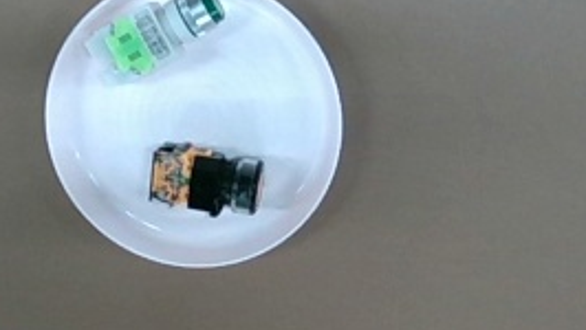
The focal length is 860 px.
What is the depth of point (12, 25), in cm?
54.0
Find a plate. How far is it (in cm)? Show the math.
Position in the image: (247, 89)
Opposite edges: (47, 121), (340, 121)
Apparent size = 340 − 47 = 293 px
Actual size ≈ 18.4 cm
Distance = focal length × actual size ÷ apparent size = 860 × 18.4 ÷ 293 = 54.0 cm
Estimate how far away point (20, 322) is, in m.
0.58
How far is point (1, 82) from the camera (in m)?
0.55
